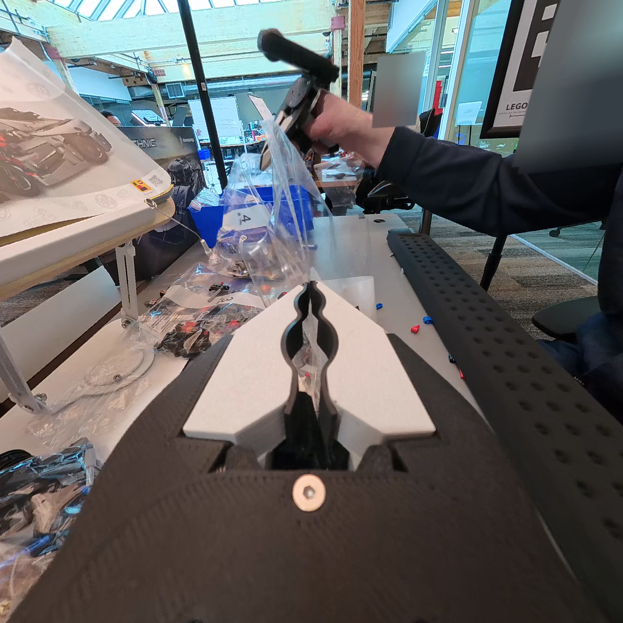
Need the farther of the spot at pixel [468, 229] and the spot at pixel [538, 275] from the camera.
The spot at pixel [468, 229]
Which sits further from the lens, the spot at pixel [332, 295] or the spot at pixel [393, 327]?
The spot at pixel [393, 327]
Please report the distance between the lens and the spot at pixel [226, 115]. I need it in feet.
15.3 feet
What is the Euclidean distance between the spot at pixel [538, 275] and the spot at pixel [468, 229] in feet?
3.1 feet
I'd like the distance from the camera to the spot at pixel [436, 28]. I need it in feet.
12.6 feet
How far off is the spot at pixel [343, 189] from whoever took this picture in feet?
4.5 feet
